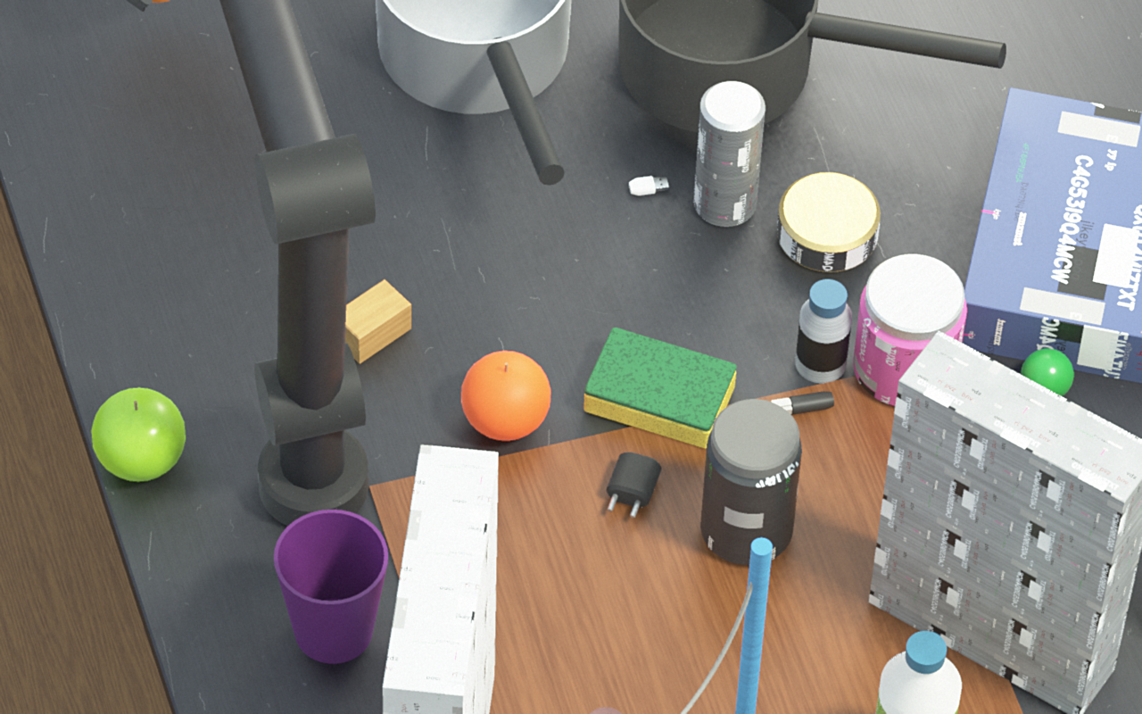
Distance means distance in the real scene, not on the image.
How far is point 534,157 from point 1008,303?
1.327 feet

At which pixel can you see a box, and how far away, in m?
[1009, 524], 3.392 m

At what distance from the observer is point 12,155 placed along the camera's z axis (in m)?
3.838

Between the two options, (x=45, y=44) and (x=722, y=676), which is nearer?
(x=722, y=676)

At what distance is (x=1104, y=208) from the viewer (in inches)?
147.73

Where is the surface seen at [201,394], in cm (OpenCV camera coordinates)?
(-30.2, 3.0, 369.4)

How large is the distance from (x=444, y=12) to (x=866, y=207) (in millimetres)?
428

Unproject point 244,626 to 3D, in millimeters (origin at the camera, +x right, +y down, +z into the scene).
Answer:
(-256, 212, 3561)

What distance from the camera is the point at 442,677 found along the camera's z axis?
3177 mm

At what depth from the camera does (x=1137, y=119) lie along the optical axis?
12.501 ft

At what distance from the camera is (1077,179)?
3.770 m

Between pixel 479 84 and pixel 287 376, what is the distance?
0.468m

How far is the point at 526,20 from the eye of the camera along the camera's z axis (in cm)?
393.6

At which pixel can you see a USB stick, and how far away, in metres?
[648,185], 3.822 metres

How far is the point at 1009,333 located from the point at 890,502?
298 mm

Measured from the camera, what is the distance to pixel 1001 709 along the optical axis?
3.528m

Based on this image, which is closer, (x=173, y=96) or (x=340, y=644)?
(x=340, y=644)

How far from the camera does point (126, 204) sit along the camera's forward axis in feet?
12.498
